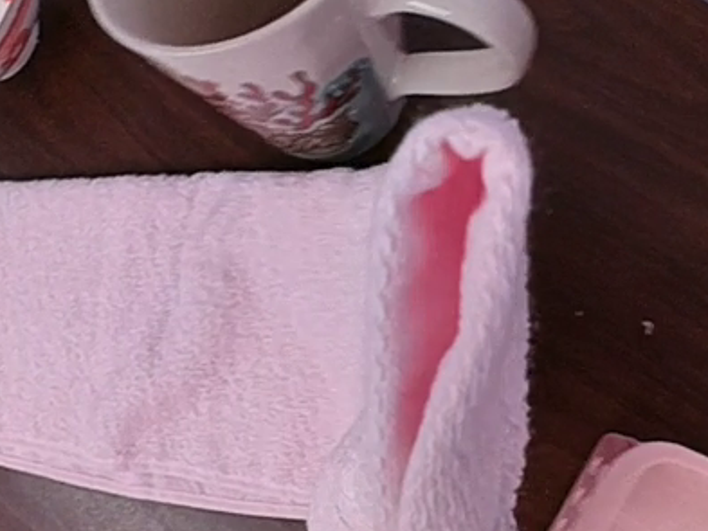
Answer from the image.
Query: Distance from the point at (321,364) to the point at (49,308) in cm? Answer in JSON.
Result: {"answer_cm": 15.5}
Query: What's the camera's distance to the point at (242,528) in cm? Answer in JSON.
Result: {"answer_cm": 27.2}
Query: Need the closer of the point at (343,103) and the point at (114,146) to the camera. Answer in JSON.
Result: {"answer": "point at (343,103)"}
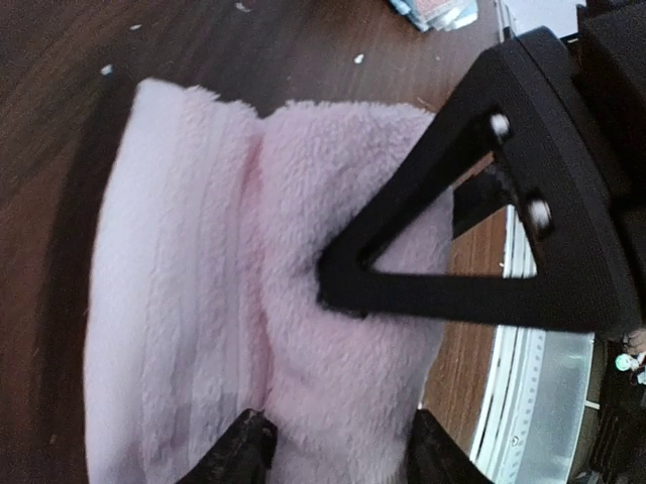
Query: Distance from the point at (334,69) to the point at (530,335) in cm? Answer in JSON.
Result: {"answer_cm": 27.4}
Query: What's the camera's distance to the point at (47,201) in cm? Answer in JSON.
Result: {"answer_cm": 7.4}
Query: Need the closer of the point at (334,69) and the point at (530,335) to the camera. Answer in JSON.
Result: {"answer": "point at (334,69)"}
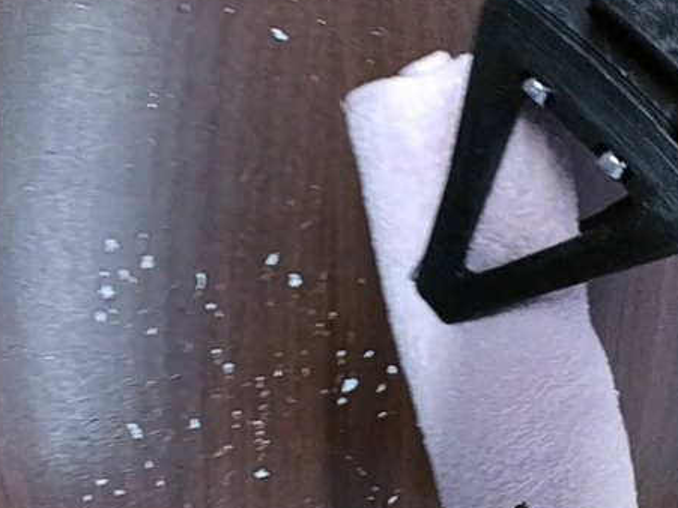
Query: Distance from the point at (203,80) to the point at (328,347) in cm? Answer in JSON.
Result: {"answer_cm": 9.8}
Query: What's the camera's distance to the point at (18,495) in cm? Answer in JSON.
Result: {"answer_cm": 14.8}
Query: Need the closer of the point at (203,80) and the point at (529,397) to the camera. Answer in JSON.
Result: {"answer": "point at (529,397)"}
